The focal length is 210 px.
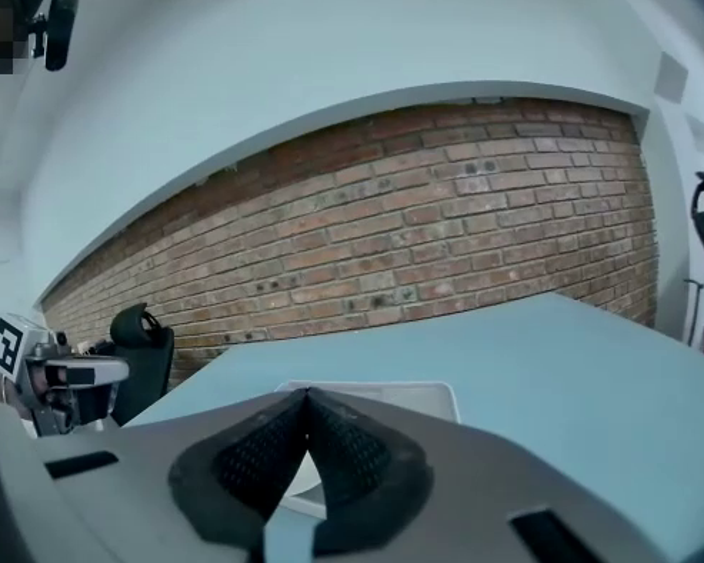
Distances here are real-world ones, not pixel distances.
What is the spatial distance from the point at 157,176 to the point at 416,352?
1.038m

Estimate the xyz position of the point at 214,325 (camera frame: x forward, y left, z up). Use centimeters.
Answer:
(77.8, 56.8, -18.7)

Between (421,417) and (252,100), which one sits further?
(252,100)

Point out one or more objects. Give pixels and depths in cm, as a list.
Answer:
- tray (426, 396): 32.4 cm

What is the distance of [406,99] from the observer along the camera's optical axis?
54.3 centimetres

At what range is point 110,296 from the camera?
818mm

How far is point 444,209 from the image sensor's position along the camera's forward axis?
666mm

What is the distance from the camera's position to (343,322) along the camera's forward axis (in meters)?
0.736

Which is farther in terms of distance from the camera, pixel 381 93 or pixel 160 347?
pixel 160 347

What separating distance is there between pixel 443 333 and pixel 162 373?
89.2 centimetres

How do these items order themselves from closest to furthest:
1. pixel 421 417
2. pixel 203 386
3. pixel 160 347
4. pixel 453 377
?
1. pixel 421 417
2. pixel 453 377
3. pixel 203 386
4. pixel 160 347

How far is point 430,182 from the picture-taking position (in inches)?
25.86

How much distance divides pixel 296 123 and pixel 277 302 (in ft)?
1.951

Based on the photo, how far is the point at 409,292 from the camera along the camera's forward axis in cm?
70.8

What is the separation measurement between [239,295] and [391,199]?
648 mm

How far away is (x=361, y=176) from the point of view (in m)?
0.667

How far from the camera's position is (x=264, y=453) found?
64 millimetres

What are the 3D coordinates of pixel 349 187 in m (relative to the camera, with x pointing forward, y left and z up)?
(0.675, 0.003, 0.304)
